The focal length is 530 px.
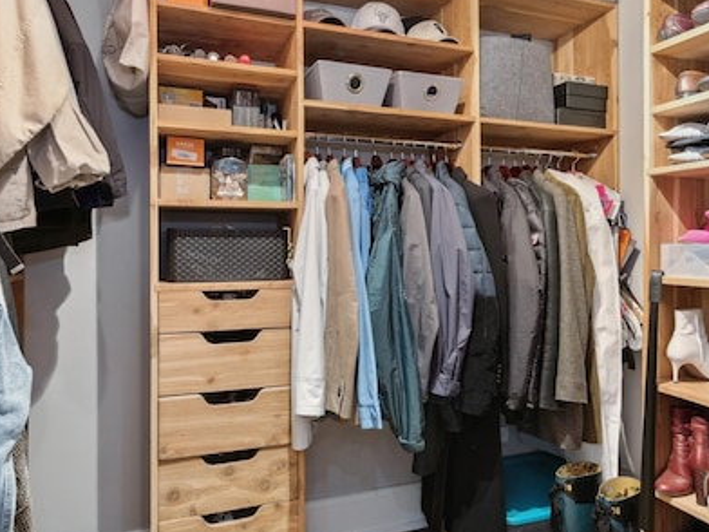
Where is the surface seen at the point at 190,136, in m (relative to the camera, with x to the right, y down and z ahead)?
(-0.51, -0.41, 1.62)

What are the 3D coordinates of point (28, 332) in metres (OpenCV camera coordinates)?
(-1.11, 0.22, 1.75)

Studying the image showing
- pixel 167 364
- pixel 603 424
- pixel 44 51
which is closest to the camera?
pixel 44 51

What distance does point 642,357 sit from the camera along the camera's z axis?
1885 mm

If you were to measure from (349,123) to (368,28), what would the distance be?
33cm

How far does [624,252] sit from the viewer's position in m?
2.03

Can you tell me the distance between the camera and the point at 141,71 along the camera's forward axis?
4.93 ft

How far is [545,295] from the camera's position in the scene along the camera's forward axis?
1.76m

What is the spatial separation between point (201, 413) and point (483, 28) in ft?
6.23

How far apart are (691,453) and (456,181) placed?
1.08 meters

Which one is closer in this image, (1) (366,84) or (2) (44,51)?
(2) (44,51)

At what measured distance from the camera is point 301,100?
1647 mm

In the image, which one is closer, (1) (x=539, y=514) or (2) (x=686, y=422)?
(2) (x=686, y=422)

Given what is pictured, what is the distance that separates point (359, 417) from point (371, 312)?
0.31 metres

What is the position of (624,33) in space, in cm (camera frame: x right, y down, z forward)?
(105, -91, 207)

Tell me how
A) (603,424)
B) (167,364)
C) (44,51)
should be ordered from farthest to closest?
(603,424) > (167,364) > (44,51)

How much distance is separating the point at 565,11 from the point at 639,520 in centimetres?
184

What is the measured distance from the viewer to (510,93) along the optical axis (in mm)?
1972

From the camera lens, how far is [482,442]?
5.99ft

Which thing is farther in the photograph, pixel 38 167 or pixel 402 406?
pixel 402 406

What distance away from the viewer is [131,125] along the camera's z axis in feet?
6.01

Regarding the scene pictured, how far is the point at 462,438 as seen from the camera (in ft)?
6.01

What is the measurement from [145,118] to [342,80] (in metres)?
0.72
